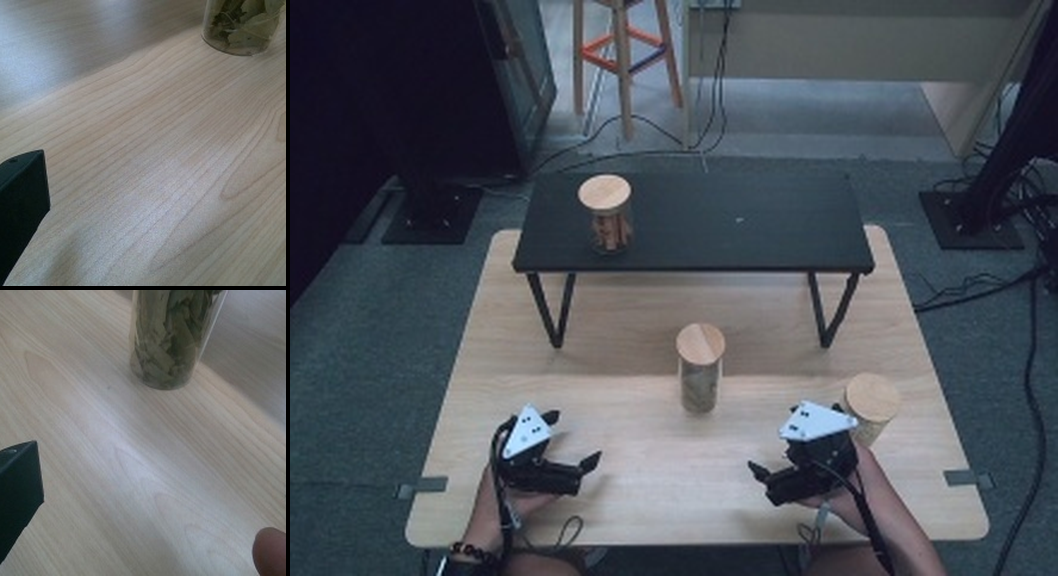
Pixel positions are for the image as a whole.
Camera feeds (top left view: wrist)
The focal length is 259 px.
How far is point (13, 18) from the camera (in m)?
0.282
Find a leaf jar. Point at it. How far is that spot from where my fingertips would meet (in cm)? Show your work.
Where the fingertips would meet: pixel (171, 158), depth ~ 11.2 cm
Leaf jar: pixel (243, 28), depth ~ 24.0 cm
Ahead = object depth - fingertip depth = 24.0 - 11.2 = 12.8 cm
Right of the fingertips ~ 8.0 cm
Down from the fingertips ~ -11.4 cm
Total distance = sqrt(ahead**2 + right**2 + down**2) = sqrt(12.8**2 + 8.0**2 + (-11.4)**2) = 18.9 cm
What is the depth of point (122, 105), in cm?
20.0
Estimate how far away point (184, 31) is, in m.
0.285
